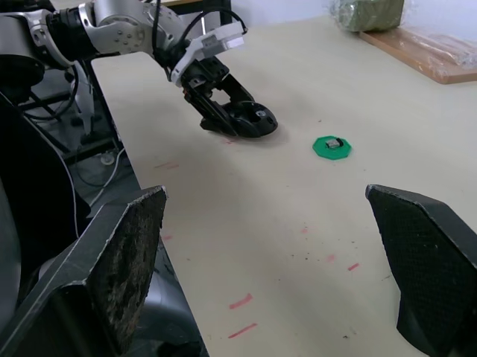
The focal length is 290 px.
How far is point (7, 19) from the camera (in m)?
0.329
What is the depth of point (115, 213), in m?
0.070
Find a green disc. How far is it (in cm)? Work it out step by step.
Position in the image: (332, 148)
Edges: (315, 143), (349, 152)
Size in pixels = √((349 - 315)² + (152 - 143)²) = 35 px
Real size ≈ 4.5 cm
Depth = focal length · real size / size in pixels = 290 · 4.5 / 35 = 37.3 cm
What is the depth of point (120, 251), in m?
0.066
